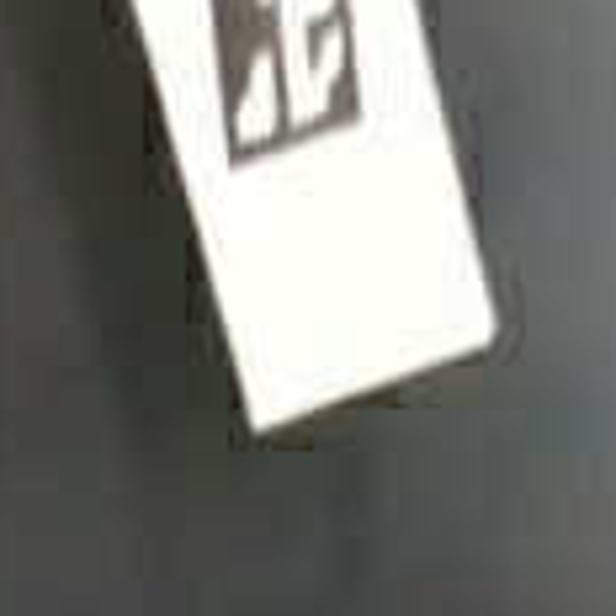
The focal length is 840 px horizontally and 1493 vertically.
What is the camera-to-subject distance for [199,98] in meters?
0.12

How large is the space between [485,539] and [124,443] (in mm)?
68

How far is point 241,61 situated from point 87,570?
65mm

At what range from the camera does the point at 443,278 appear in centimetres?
12.2

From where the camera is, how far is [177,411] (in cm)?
15.6

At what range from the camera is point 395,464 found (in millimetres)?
156

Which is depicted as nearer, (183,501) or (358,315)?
(358,315)

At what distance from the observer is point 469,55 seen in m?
0.16

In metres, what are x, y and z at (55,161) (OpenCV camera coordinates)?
(-0.045, -0.015, 0.155)

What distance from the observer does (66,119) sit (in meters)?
0.15

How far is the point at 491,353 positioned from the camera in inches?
6.15

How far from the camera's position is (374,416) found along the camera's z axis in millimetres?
156

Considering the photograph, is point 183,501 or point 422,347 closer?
point 422,347

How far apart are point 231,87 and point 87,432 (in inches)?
2.13

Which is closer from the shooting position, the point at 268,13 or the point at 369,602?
the point at 268,13

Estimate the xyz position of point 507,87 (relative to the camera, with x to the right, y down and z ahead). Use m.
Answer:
(0.037, -0.023, 0.156)

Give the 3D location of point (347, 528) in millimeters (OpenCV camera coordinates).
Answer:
(7, 23, 156)

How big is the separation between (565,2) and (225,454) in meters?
0.08

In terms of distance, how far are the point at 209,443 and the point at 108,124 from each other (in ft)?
0.12

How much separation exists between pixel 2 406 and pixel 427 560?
79mm

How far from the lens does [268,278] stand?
12.2 centimetres
